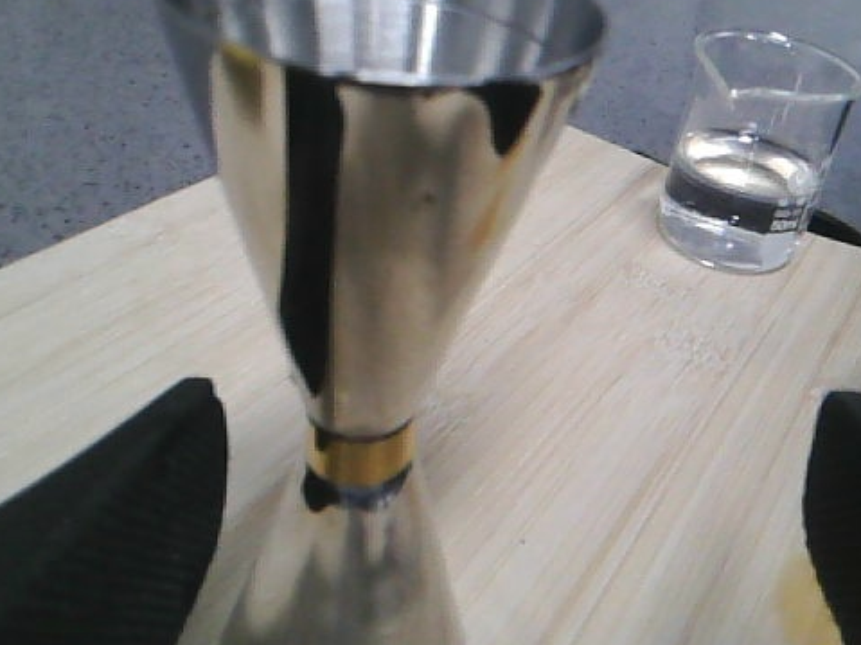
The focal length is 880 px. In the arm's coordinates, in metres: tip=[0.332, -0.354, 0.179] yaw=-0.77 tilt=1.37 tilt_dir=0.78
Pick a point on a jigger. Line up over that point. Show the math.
Jigger: pixel (376, 250)
Where the gripper would land: (522, 445)
Gap right in the picture ≈ -0.019 m
Gap up in the picture ≈ -0.012 m (as if seen from straight overhead; perspective puts the point's pixel above the landing spot)
Picture right, in the arm's axes = (cos(yaw), sin(yaw)) = (cos(-0.77), sin(-0.77)) = (0.718, -0.696)
Picture up, in the arm's axes = (-sin(yaw), cos(yaw)) = (0.696, 0.718)
Move = gap right × picture right + gap up × picture up = -0.019 × (0.718, -0.696) + (-0.012) × (0.696, 0.718) = (-0.022, 0.005) m
New position = tip + move = (0.332, -0.354) + (-0.022, 0.005) = (0.310, -0.349) m
Distance to move = √((-0.022)² + 0.005²) = 0.023 m
Lined up already (within 0.02 m)? 0.023 ≥ 0.02, so no
